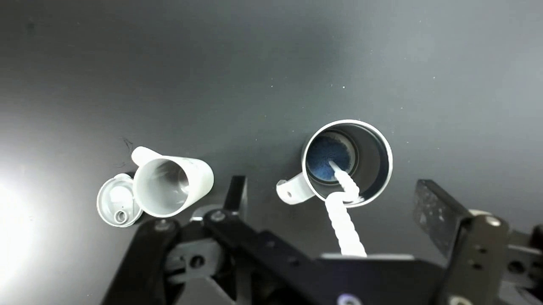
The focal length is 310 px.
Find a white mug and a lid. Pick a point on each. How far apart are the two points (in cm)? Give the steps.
White mug: at (172, 178), depth ≈ 53.4 cm
Lid: at (119, 210), depth ≈ 55.5 cm
Gap in the image plane ≈ 11.6 cm
Depth gap = 55.5 - 53.4 = 2.1 cm
Straight-line distance = √(gap in the image plane² + depth gap²) = √(11.6² + 2.1²) = 11.8 cm
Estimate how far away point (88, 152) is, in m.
0.58
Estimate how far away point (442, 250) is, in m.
0.13
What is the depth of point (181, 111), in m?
0.56
